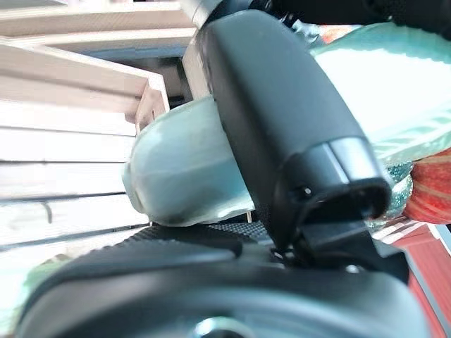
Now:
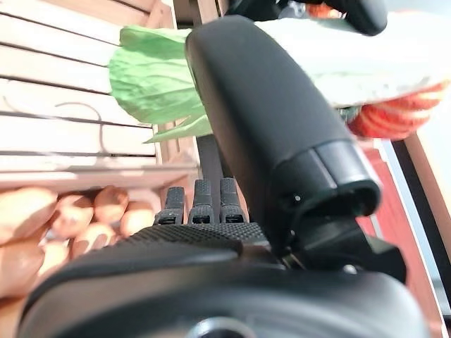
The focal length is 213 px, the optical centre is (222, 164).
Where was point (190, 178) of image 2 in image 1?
hidden
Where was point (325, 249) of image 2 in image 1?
on the gripper
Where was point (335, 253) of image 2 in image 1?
on the gripper
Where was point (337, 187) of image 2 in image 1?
on the gripper
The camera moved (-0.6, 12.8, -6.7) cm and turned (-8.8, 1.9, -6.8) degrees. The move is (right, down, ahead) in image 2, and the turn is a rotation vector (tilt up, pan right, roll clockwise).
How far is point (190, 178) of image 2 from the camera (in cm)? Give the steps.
Match in image 1: hidden, so can't triangulate
Depth ≈ 38.0 cm
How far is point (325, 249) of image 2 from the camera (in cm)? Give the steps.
Match in image 1: it moves with the camera, so can't triangulate
Depth ≈ 5.6 cm
